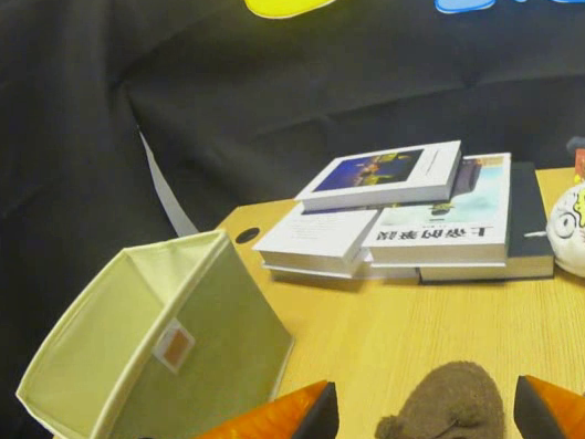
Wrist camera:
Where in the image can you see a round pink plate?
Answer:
This image doesn't seem to have a round pink plate in it.
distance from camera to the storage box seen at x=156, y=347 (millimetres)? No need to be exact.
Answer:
Depth: 245 mm.
